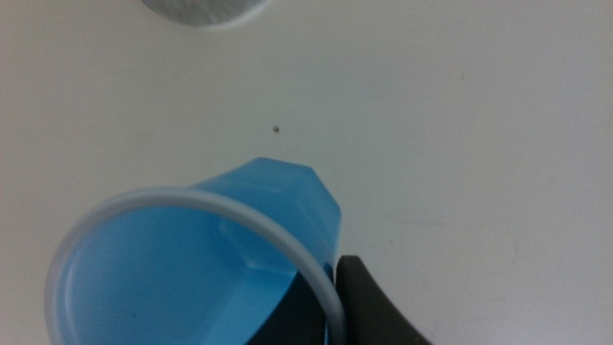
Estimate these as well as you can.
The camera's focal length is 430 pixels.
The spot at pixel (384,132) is 0 millimetres above the table.
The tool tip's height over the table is 118 millimetres.
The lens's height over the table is 231 millimetres.
